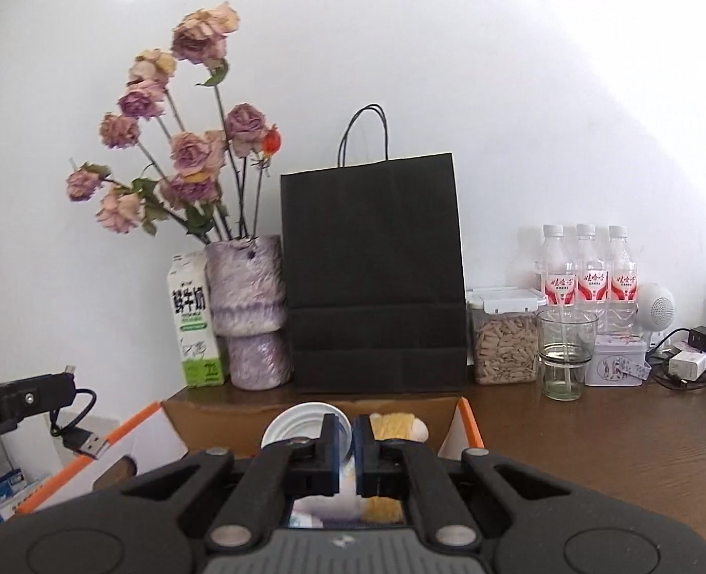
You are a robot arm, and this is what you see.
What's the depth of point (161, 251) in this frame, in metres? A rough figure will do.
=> roughly 0.73 m
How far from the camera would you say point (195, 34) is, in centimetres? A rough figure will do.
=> roughly 33 cm
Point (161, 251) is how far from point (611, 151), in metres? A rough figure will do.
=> roughly 0.89 m
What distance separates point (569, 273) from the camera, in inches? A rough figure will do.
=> roughly 21 in
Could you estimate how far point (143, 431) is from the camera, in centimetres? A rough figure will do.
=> roughly 34 cm
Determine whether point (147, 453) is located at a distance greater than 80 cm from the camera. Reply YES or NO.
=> NO
